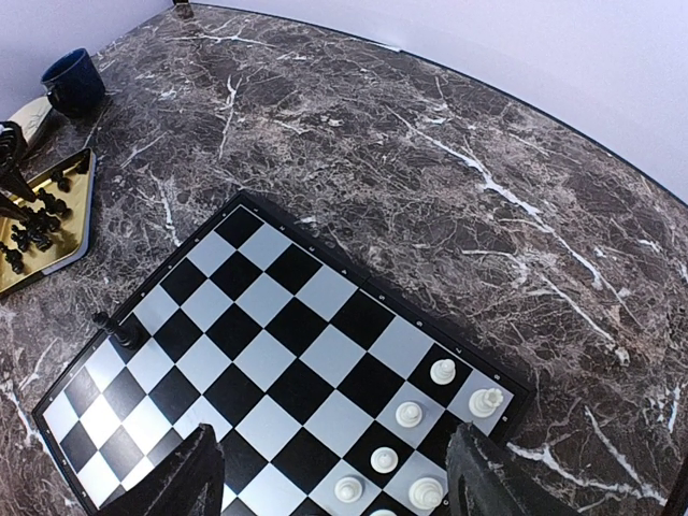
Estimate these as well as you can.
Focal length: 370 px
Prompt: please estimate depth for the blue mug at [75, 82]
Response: I'd say 41.8 cm.

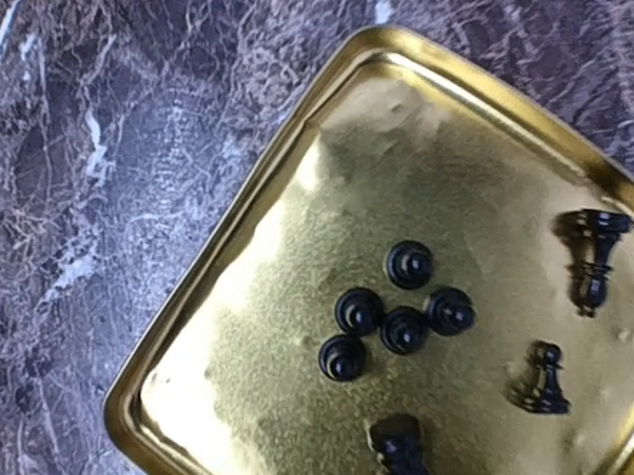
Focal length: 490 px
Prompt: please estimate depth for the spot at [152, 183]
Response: I'd say 17.2 cm.

